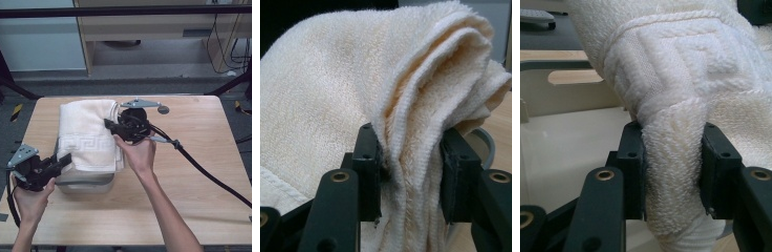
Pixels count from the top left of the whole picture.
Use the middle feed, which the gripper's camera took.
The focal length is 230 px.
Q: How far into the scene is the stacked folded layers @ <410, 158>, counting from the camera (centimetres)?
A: Approx. 8.3 centimetres.
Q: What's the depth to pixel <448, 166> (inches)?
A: Approx. 3.1 inches.
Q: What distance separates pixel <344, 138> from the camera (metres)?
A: Approx. 0.098 metres.
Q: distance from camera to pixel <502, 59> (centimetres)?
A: Approx. 132.1 centimetres.
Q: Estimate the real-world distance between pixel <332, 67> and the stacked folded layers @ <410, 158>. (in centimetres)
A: Approx. 5.9 centimetres.
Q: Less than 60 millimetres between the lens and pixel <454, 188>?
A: No.
